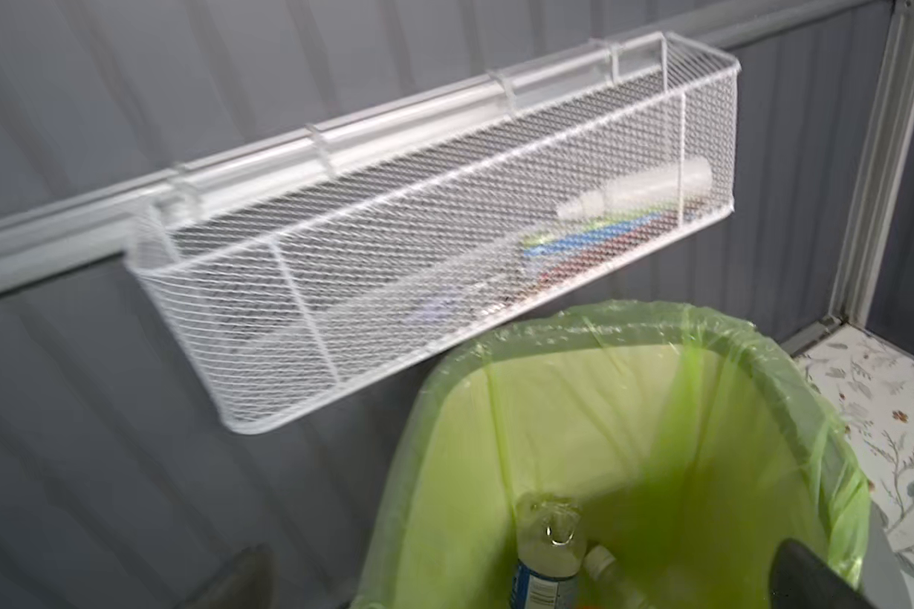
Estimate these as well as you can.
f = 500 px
The bin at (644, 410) closer than 20 cm to the fingertips?
Options: Yes | No
No
